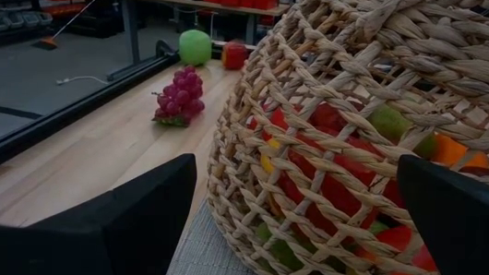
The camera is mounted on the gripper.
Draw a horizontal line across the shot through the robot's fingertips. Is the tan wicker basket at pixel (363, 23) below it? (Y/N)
N
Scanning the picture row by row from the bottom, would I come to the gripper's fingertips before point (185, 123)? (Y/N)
Y
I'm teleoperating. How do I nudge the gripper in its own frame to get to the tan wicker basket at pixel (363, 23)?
3.2 cm right / 4.9 cm up / 5.2 cm forward
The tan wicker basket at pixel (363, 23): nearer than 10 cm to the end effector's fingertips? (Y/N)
Y
